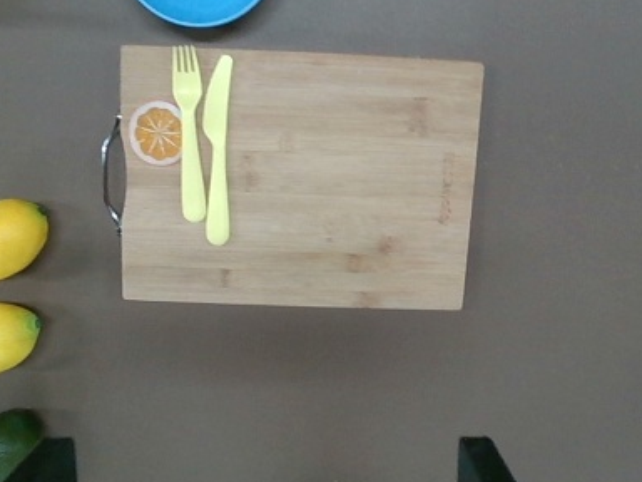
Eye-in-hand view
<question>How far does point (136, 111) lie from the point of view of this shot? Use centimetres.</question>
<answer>about 57.1cm</answer>
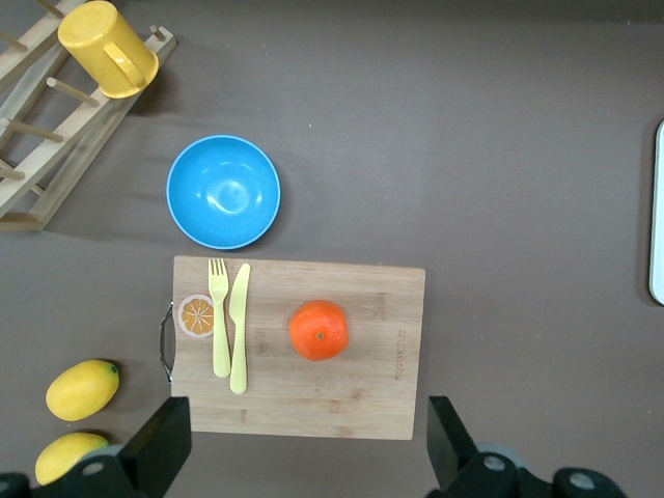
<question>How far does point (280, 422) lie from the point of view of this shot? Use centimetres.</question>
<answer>about 53.9cm</answer>
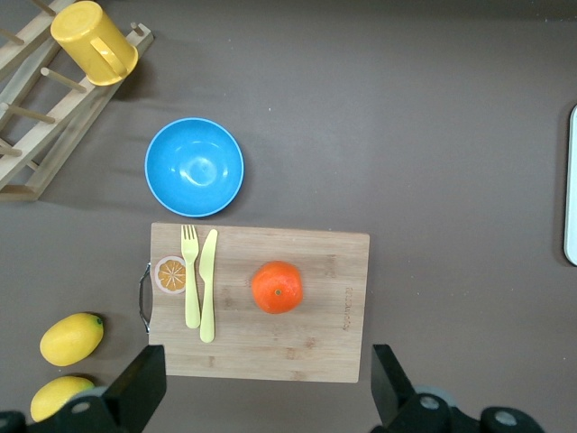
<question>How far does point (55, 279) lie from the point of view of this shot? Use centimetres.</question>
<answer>about 53.3cm</answer>
